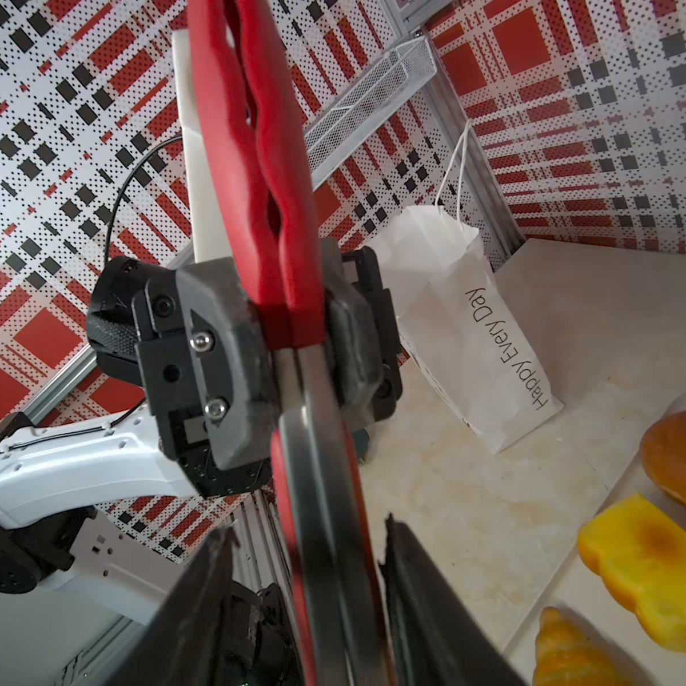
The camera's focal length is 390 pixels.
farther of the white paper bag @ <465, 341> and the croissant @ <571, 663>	white paper bag
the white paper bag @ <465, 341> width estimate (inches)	5
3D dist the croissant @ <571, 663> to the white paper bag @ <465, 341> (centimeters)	28
